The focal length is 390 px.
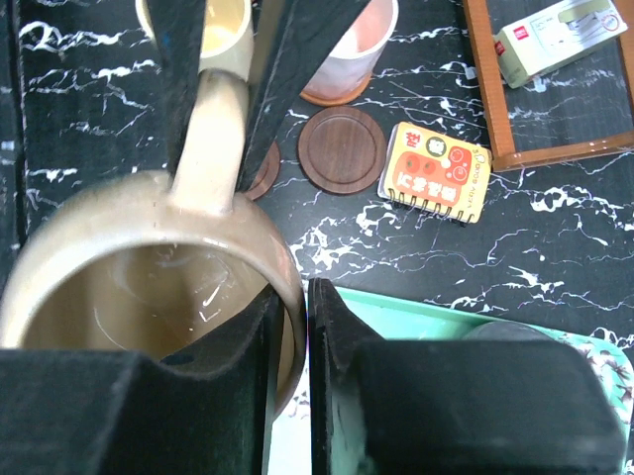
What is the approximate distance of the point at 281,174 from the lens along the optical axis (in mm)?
384

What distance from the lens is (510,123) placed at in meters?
0.413

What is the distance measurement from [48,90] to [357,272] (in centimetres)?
34.2

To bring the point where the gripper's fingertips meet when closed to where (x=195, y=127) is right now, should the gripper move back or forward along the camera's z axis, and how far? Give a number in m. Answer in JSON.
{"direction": "back", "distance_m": 0.040}

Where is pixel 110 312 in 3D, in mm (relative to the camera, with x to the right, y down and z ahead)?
(-79, 27, 148)

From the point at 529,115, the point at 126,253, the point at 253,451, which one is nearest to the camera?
the point at 253,451

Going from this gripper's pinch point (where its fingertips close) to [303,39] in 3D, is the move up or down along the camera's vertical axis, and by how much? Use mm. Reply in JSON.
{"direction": "up", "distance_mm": 65}

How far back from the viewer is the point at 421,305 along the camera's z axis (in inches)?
14.71

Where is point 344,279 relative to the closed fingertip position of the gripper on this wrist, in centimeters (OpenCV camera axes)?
(3.4, 2.1, 23.6)

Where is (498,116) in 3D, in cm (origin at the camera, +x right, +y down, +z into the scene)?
(18.1, -12.5, 38.6)

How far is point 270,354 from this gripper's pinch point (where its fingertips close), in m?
0.036

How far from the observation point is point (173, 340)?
0.545ft

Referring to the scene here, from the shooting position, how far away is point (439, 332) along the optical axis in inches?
15.30

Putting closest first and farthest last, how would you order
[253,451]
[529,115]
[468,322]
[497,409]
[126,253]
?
[497,409], [253,451], [126,253], [468,322], [529,115]

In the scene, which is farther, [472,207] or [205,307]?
[472,207]

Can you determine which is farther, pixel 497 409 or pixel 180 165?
pixel 180 165

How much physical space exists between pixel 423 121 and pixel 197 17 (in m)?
0.352

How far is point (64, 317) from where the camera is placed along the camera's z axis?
129mm

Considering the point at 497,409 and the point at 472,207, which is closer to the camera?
the point at 497,409

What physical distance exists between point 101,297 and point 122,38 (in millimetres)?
335

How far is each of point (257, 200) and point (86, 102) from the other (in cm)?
18.6

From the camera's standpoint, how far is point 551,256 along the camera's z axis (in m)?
0.411

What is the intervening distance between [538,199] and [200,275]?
1.254 feet

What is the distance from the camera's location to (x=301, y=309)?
0.407 ft

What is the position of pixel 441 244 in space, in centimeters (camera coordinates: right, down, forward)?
(12.6, 0.4, 39.8)

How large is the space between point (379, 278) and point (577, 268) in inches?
8.57

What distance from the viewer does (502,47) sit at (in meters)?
0.385
